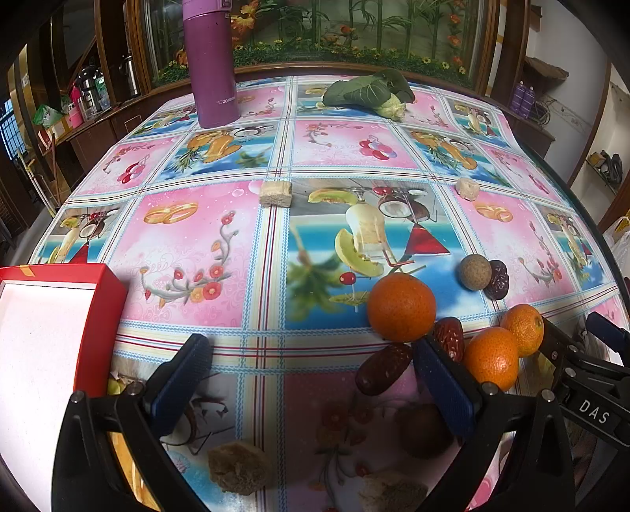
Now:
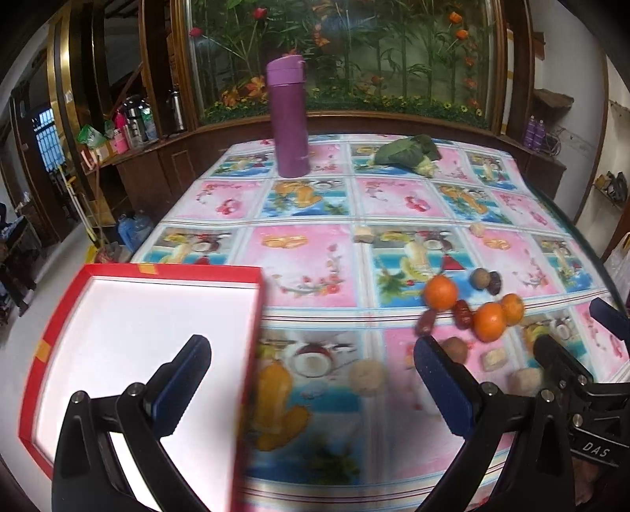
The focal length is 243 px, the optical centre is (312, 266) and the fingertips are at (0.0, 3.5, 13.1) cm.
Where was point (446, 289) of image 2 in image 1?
[414, 301]
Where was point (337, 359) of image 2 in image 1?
[199, 423]
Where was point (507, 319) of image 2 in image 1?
[518, 355]
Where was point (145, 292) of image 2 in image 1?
[29, 299]
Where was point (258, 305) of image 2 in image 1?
[111, 318]
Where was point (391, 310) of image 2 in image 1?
[304, 336]
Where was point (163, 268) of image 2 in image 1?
[35, 269]
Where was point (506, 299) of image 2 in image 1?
[518, 317]
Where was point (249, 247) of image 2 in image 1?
[129, 225]
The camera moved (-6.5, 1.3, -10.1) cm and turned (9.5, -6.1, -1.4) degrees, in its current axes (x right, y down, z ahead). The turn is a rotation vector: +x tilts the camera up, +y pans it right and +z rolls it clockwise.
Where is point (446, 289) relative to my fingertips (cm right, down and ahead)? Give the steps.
Match in image 1: (414, 301)
Lens distortion: large, but it mostly cancels out here
With the camera's turn undone = (414, 301) rotated by (-9.5, 6.1, 1.4) degrees = (450, 350)
Disparity in y = 350 - 289 = 61 px
Pixels from centre = 350 - 266 = 84 px
Depth = (focal length · move down - pixels from centre · move ahead) / disparity = (243 · 1.3 - 84 · (-10.1)) / 61 = (315.9 - (-848.4)) / 61 = 1164.3 / 61 = 19.1 cm
Right of the camera ≈ 11.8 cm
Down from the camera ≈ 2.0 cm
Offset = (right, down, depth) - fingertips = (11.8, 2.0, 19.1) - (0.0, 3.5, 13.1) = (11.8, -1.5, 6.0) cm
Between the fingers? no
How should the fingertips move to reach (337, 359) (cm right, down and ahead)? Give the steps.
Match in image 1: (199, 423)
Lens distortion: too large to triangulate
Depth by eye ≈ 18.1 cm
Right of the camera ≈ 1.9 cm
Down from the camera ≈ 7.3 cm
Offset = (right, down, depth) - fingertips = (1.9, 7.3, 18.1) - (0.0, 3.5, 13.1) = (1.9, 3.8, 5.0) cm
Between the fingers? no
